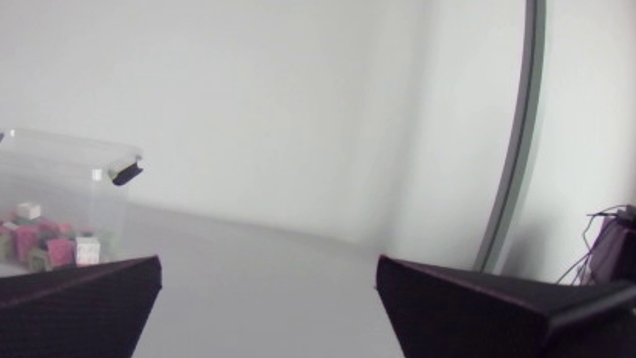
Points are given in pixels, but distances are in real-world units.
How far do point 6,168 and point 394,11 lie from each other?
0.838 m

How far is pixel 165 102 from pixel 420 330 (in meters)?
0.773

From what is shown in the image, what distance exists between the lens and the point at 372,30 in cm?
77.6

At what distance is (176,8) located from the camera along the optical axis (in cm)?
68.0

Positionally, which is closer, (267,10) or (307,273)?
(307,273)

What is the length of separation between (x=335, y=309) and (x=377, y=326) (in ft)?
0.231

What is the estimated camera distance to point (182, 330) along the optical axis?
0.374 m

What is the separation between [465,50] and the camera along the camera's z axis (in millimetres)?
831

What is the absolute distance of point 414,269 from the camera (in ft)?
0.276

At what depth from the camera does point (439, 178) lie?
2.932 ft

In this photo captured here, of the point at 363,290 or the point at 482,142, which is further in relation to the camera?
the point at 482,142

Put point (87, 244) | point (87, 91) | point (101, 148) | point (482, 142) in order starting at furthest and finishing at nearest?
point (482, 142) → point (87, 91) → point (101, 148) → point (87, 244)

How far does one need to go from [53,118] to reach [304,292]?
2.356 ft

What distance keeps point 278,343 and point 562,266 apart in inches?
48.55

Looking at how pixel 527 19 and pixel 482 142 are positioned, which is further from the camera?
pixel 482 142

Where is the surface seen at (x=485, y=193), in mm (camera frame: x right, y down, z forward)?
(487, 43, 936)

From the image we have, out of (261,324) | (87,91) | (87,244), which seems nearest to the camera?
(87,244)

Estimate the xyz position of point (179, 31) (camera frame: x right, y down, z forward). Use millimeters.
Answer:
(-302, -334, 695)

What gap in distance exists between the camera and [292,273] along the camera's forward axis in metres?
0.606

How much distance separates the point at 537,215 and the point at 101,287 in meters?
1.231

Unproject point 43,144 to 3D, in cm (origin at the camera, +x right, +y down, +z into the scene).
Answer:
(-45.5, -5.8, 45.5)

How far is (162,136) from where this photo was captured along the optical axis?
741mm

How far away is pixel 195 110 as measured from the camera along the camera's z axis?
0.742 meters
